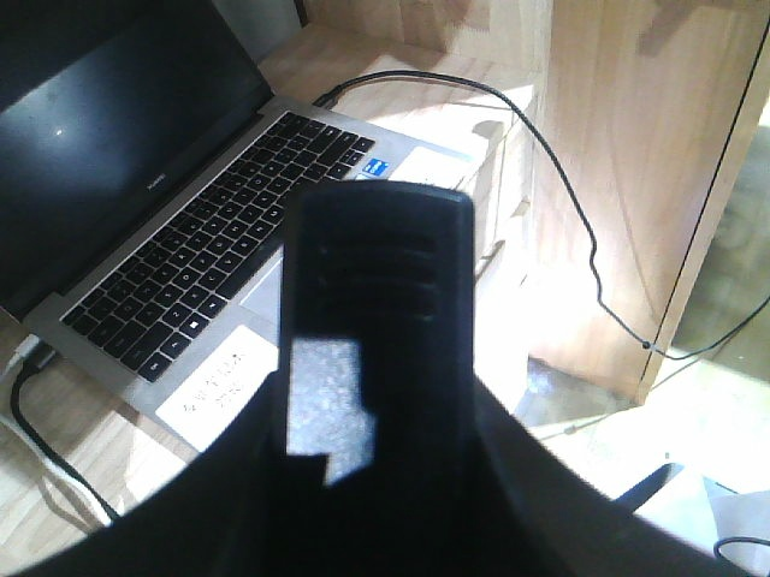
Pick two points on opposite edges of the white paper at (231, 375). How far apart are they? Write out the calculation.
True span ≈ 8.0 cm
Endpoints: (178, 432), (266, 340)
Span in pixels = √((266 - 178)² + (432 - 340)²) = 127 px
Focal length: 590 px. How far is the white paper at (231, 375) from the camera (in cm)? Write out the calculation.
Distance = focal length · true span / span in pixels = 590 · 8.0 / 127 = 37.2 cm
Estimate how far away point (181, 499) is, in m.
0.08
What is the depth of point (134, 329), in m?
0.44
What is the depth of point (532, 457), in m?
0.09
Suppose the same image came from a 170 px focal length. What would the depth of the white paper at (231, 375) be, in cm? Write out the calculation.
Distance = focal length · true span / span in pixels = 170 · 8.0 / 127 = 10.7 cm
